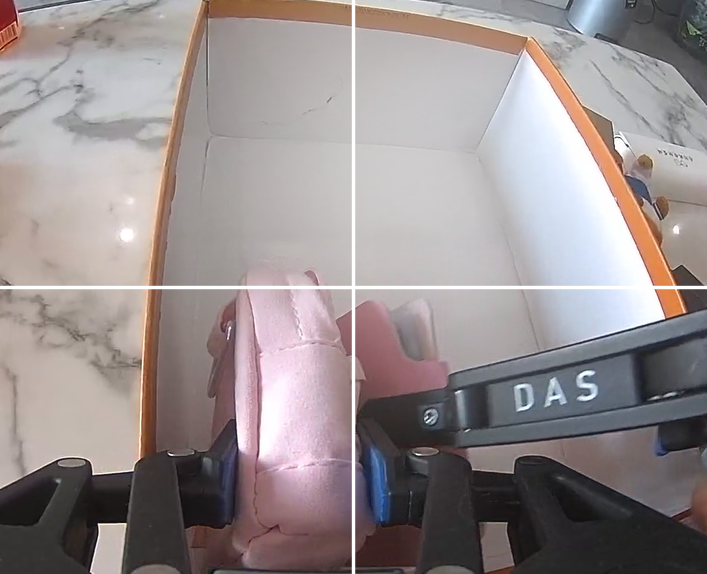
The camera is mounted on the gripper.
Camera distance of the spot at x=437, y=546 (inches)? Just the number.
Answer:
2.6
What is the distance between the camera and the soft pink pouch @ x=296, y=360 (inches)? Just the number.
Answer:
5.3
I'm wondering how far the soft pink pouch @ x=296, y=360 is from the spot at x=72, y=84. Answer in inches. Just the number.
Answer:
15.1
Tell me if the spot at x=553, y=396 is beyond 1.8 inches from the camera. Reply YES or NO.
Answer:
YES.
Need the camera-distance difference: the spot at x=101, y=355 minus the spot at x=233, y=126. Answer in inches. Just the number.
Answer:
-2.9
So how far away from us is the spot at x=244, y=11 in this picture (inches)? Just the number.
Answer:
10.1
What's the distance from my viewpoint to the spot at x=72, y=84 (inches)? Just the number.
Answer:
14.4
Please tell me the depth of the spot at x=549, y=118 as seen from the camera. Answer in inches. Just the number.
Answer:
11.3
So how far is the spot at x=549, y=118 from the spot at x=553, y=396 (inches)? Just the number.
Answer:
9.4
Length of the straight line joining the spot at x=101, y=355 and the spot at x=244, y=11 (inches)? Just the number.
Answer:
8.4
